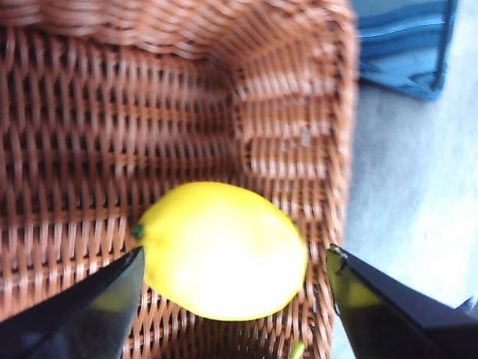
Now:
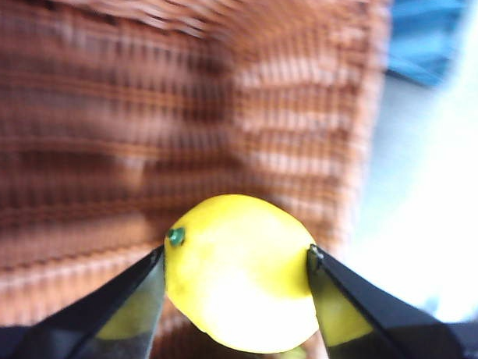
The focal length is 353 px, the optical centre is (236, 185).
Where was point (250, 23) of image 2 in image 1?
[237, 45]
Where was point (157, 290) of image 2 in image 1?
moved
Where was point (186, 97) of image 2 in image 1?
[183, 111]
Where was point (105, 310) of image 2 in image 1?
on the gripper
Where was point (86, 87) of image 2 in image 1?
[90, 105]
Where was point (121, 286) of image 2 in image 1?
on the gripper
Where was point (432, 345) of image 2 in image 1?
on the gripper
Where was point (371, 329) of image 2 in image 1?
on the gripper
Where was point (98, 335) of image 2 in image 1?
on the gripper
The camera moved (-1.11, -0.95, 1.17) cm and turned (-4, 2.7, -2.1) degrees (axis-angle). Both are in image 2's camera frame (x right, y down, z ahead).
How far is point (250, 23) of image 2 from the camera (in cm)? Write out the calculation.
Same point in image 1: (237, 45)
Lens distortion: small
Corrected for the turn = (237, 45) rotated by (4, -2.7, 2.1) degrees = (226, 15)
Disparity in x = 226 - 250 = -24 px
Pixels from centre = 226 - 236 = -10 px
Depth = (focal length * move right - pixels from centre * move ahead) / disparity = (353 * (-1.11) - (-10) * 1.17) / (-24) = (-391.83 - (-11.7)) / (-24) = -380.13 / (-24) = 15.8 cm
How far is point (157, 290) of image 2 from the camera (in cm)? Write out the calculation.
Same point in image 1: it moved, so can't triangulate
Depth: about 12.4 cm
